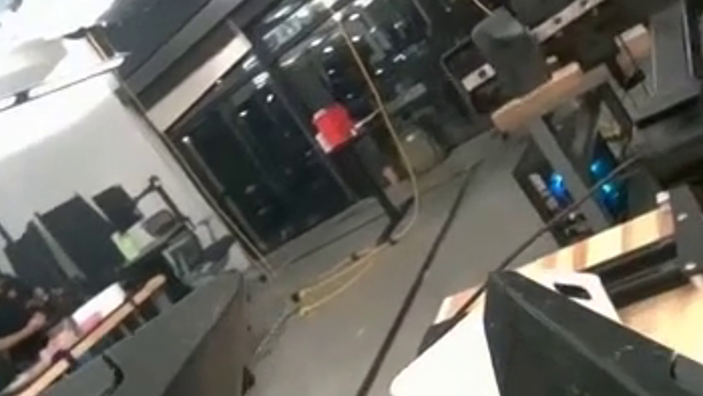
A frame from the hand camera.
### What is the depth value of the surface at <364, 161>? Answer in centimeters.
490

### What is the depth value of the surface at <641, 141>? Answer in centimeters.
61

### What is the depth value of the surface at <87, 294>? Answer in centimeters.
401

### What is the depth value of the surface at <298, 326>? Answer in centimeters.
437

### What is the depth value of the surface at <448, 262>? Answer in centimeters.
362

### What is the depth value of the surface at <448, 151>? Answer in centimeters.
500

